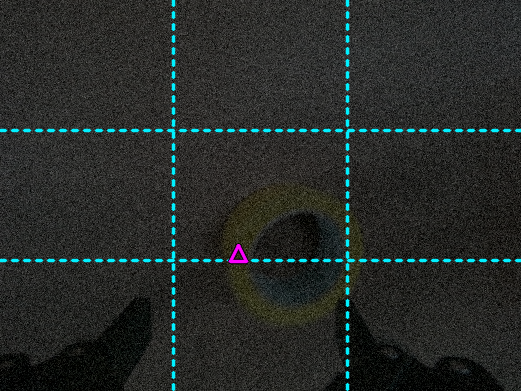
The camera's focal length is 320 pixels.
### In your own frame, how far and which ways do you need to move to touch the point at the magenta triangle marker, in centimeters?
0.7 centimetres to the left, then 1.8 centimetres up, then 6.1 centimetres forward

